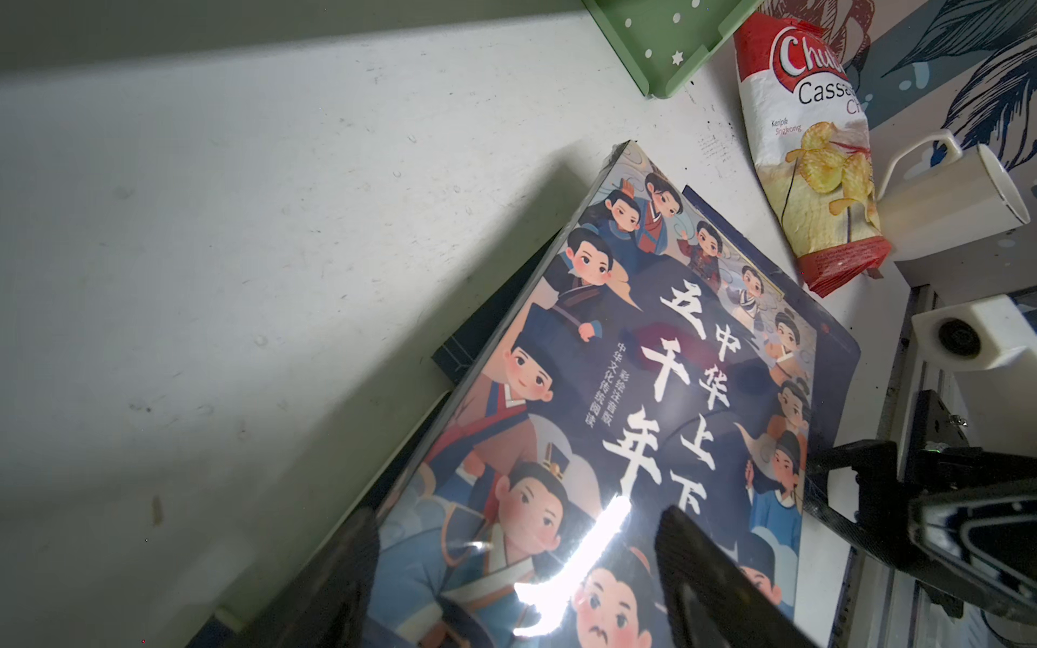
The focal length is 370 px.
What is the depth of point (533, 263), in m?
0.193
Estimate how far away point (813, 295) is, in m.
0.345
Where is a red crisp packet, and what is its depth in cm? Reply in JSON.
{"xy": [805, 113], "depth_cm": 35.9}
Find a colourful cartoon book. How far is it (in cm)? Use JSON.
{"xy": [653, 387], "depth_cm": 16.4}
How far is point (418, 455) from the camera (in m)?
0.118
